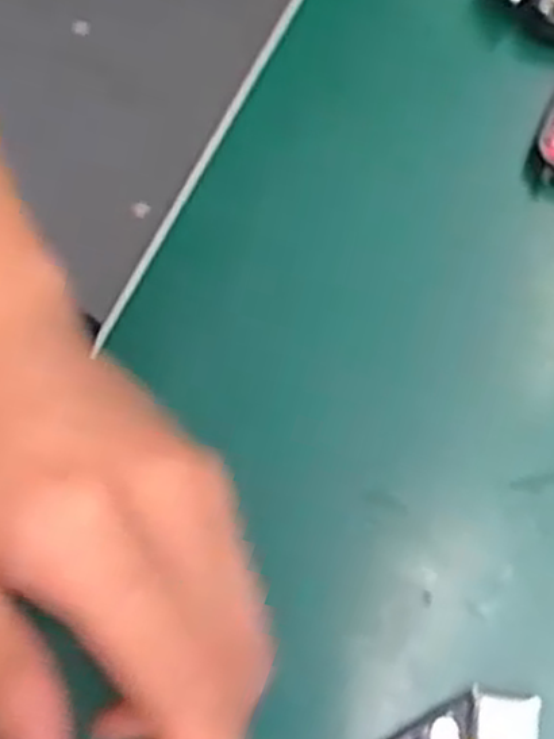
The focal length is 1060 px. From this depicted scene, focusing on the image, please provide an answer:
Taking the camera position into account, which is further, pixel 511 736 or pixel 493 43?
pixel 493 43

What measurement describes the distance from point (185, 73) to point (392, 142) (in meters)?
0.89

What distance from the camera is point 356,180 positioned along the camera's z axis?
350mm

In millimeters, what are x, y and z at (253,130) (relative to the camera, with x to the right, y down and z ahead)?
(-8, -78, 355)

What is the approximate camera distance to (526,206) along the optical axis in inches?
13.49

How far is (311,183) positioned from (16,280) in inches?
4.30

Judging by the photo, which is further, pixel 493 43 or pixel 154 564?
pixel 493 43

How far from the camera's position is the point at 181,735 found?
8.39 inches

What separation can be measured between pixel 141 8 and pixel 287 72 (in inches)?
36.23

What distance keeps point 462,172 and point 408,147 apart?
20mm

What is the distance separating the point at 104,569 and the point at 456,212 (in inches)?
7.27

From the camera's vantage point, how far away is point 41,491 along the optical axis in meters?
0.22

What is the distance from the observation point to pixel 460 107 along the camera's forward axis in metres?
0.35

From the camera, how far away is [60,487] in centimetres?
21.7

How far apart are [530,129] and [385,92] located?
1.95 inches

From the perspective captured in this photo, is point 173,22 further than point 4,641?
Yes

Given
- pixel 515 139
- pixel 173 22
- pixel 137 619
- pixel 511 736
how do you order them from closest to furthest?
pixel 137 619
pixel 511 736
pixel 515 139
pixel 173 22

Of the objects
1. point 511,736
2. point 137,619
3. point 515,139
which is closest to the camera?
point 137,619

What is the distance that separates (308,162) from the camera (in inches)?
13.86

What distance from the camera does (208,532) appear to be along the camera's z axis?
231mm

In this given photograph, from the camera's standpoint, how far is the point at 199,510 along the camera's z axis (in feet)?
0.76

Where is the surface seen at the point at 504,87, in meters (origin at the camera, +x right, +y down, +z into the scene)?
(0.076, -0.093, 0.354)

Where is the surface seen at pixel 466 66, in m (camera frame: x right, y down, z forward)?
(0.064, -0.101, 0.359)
